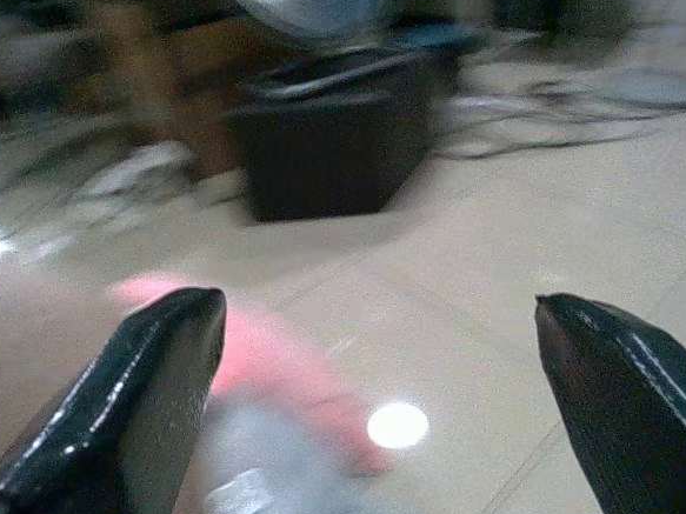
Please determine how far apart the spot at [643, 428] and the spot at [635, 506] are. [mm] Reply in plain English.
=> Taking depth into account, the spot at [643, 428] and the spot at [635, 506] are 13 mm apart.
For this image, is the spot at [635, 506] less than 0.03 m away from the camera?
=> no
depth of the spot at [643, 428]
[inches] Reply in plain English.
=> Seen from the camera, the spot at [643, 428] lies at a depth of 2.6 in.
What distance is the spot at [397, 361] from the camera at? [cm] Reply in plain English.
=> The distance between the lens and the spot at [397, 361] is 83.7 cm.
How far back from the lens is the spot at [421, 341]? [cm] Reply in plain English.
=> From the viewpoint of this photo, the spot at [421, 341] is 86.7 cm away.
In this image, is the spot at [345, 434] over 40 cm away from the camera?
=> yes
